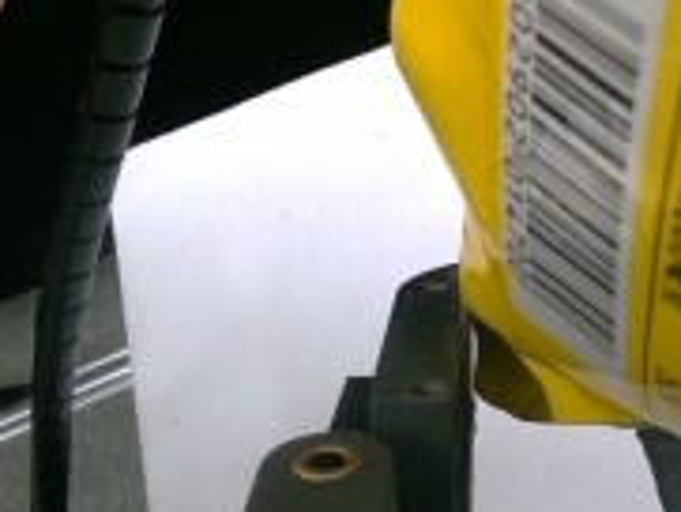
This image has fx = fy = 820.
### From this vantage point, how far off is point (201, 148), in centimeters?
~39.0 centimeters

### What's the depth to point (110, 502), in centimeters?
~114.3 centimeters

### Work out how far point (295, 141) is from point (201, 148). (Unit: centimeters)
~4.7 centimeters

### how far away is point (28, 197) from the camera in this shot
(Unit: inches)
~48.7 inches

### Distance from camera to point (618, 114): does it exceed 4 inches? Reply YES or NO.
NO

